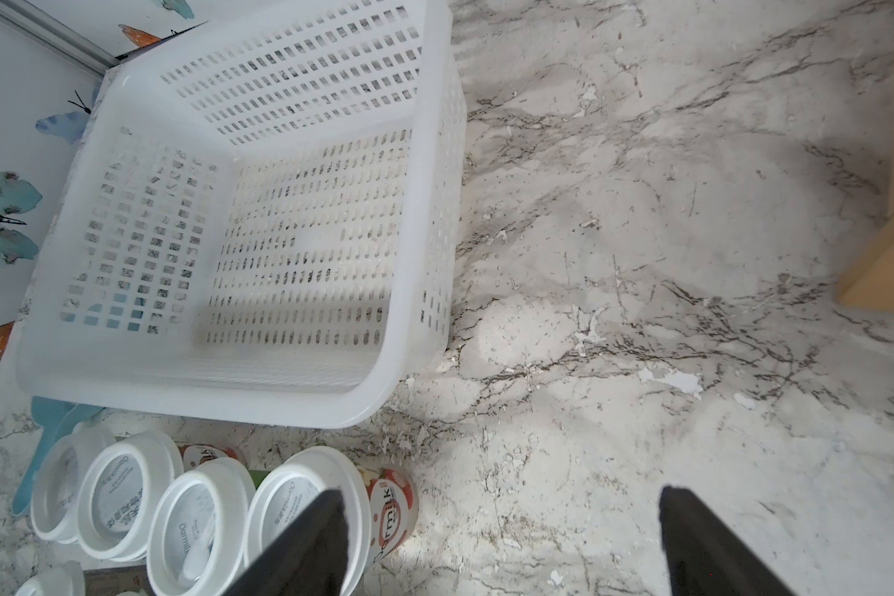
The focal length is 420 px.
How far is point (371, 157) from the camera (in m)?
0.361
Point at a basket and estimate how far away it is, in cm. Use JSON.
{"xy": [199, 386], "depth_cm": 23.2}
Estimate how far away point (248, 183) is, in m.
0.417
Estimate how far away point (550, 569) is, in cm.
23.0
